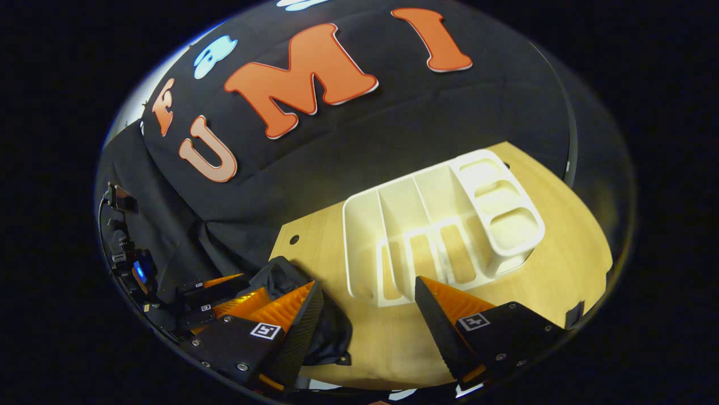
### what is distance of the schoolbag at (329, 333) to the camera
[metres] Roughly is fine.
About 0.30 metres.

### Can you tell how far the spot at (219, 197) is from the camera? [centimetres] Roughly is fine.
About 66 centimetres.

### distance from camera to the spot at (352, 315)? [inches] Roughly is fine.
About 14 inches.

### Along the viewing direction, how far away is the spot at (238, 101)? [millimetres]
About 353 millimetres.

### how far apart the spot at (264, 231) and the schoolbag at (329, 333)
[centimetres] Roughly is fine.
About 78 centimetres.

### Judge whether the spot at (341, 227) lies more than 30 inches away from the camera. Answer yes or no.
No.

